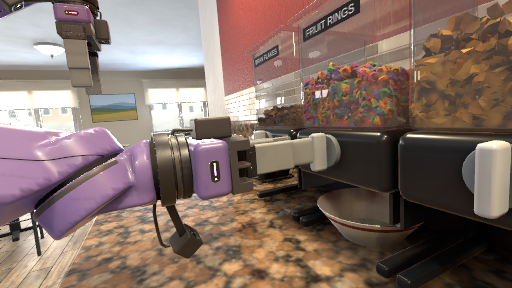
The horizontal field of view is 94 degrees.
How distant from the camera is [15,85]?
4.76m

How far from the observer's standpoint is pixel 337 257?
0.991ft

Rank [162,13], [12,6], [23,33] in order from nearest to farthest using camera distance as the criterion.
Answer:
[12,6] < [162,13] < [23,33]

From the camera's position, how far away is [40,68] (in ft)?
15.73

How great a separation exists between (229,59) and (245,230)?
3.573 ft

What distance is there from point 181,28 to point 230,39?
2480 mm

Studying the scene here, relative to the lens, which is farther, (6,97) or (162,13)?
(6,97)

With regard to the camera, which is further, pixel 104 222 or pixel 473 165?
pixel 104 222

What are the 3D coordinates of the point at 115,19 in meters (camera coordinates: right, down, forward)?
(-1.695, -1.502, 2.872)

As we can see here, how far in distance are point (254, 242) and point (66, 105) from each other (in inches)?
250.07

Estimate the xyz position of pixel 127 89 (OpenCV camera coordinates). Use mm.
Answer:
(-3023, -1282, 5602)

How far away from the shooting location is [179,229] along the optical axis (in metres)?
0.24

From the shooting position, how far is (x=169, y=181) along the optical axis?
0.20 metres

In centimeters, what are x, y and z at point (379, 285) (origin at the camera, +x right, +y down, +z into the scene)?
(12.9, 14.8, 24.9)

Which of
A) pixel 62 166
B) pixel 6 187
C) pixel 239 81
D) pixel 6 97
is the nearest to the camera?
pixel 6 187

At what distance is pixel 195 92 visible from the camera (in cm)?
624.9

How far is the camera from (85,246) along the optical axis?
1.247 feet

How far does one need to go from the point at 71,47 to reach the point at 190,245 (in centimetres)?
36.7

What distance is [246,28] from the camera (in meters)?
1.05

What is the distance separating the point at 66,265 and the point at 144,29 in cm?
285.9

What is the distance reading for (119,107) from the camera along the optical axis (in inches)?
218.39

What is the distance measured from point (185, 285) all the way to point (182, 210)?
0.803 feet

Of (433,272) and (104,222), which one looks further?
(104,222)
